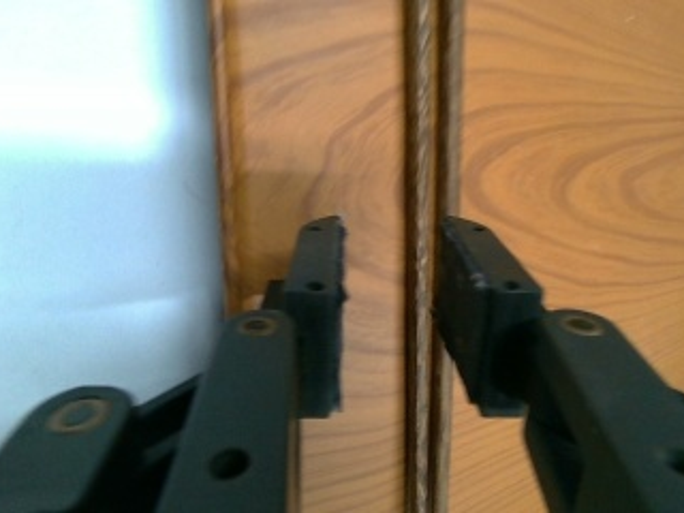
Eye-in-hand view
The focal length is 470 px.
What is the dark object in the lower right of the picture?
A gripper jaw
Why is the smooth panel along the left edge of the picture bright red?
It is pale blue, not red.
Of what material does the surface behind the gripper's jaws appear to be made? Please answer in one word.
Wood
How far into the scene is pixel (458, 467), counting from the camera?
153 mm
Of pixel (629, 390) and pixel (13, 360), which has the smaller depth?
pixel (629, 390)
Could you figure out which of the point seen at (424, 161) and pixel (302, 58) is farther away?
the point seen at (424, 161)
